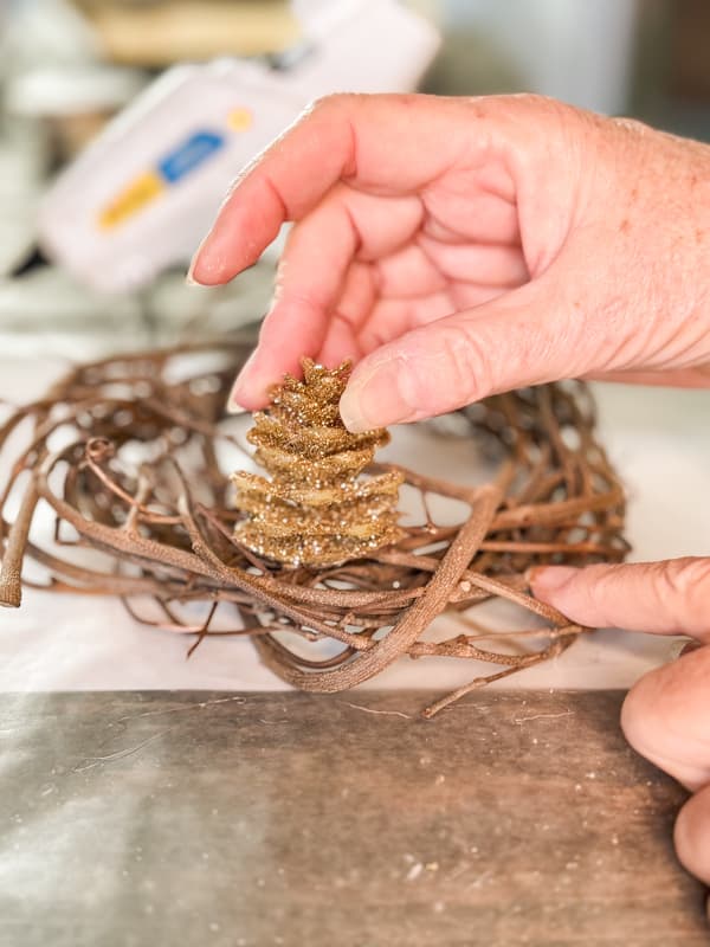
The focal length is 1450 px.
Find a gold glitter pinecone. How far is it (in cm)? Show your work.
Position in the image: (315, 480)
Opposite edges: (303, 359), (324, 565)
Size in pixels = √((324 − 303)² + (565 − 359)²) = 207 px
Physical size ≈ 5.2 cm
Distance = focal length × physical size / size in pixels = 1450 × 5.2 / 207 = 36.4 cm
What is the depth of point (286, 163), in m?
0.393
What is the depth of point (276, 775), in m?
0.343
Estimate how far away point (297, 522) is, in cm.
36.4
